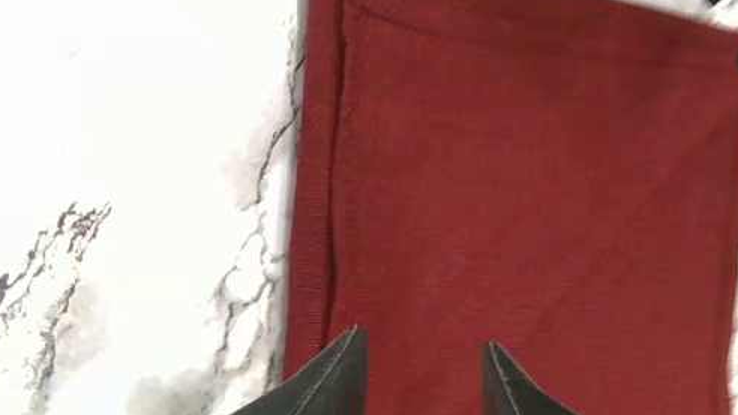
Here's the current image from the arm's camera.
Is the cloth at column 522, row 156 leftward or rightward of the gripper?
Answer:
Right.
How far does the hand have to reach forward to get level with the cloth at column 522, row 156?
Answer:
4.8 in.
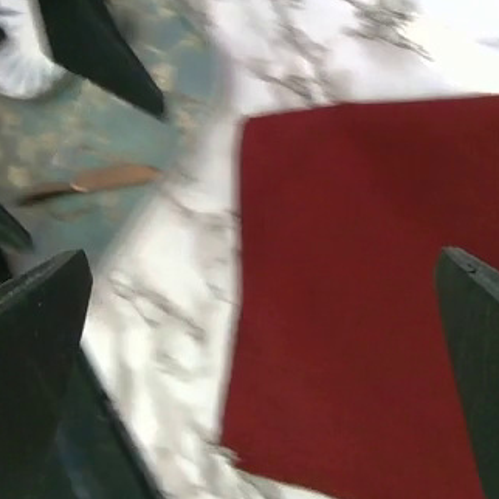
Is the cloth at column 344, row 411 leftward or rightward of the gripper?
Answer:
Right.
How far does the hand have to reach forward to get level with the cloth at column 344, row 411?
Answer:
2.1 in.
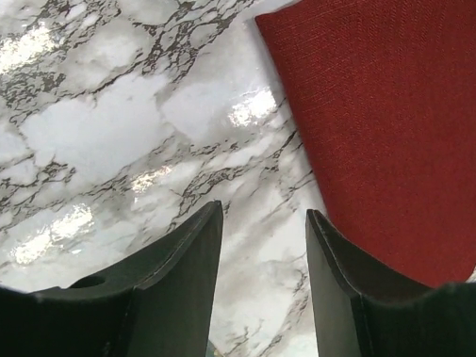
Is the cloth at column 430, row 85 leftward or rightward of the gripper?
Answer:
Right.
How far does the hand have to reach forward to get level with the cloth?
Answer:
4.2 in.
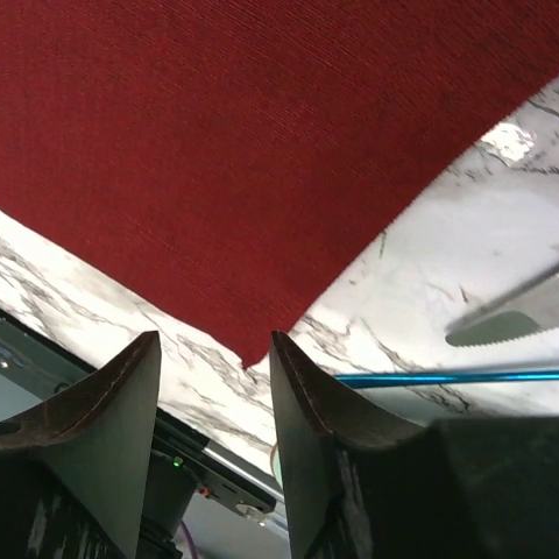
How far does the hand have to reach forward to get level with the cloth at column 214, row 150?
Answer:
2.6 in.
